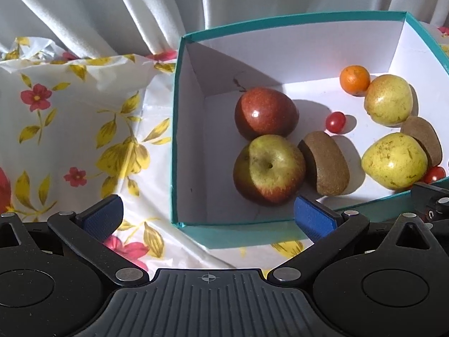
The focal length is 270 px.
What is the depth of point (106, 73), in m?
0.35
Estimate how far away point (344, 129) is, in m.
0.29
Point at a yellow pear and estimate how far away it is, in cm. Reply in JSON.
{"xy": [396, 161], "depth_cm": 20.6}
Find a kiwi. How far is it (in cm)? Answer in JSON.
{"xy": [327, 166], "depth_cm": 23.9}
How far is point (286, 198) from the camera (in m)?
0.23
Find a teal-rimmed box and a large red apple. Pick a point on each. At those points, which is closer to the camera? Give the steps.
Teal-rimmed box: pixel (207, 61), depth ≈ 31.2 cm
Large red apple: pixel (263, 111), depth ≈ 25.9 cm
Comparison: 25.9 < 31.2
Answer: large red apple
